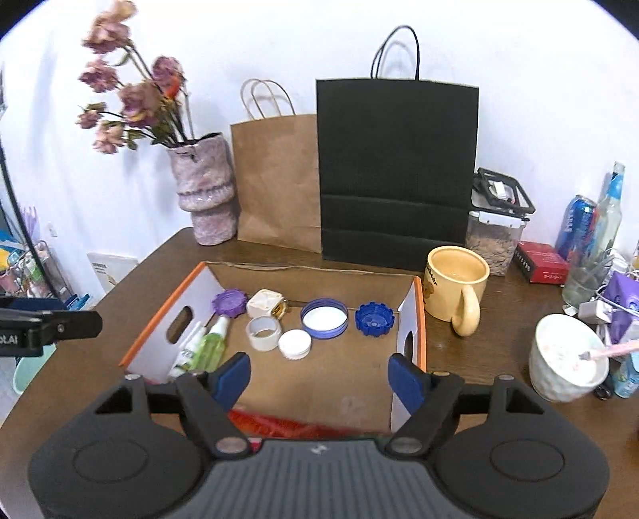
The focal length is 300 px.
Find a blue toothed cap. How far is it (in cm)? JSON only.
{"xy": [374, 317], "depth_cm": 39.8}
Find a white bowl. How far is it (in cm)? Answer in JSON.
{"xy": [558, 328], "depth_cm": 29.0}
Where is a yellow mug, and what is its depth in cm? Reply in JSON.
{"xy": [442, 282], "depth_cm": 37.2}
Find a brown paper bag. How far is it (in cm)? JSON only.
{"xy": [274, 150], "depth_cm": 51.3}
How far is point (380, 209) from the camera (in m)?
0.47
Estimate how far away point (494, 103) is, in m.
0.38
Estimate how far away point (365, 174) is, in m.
0.45
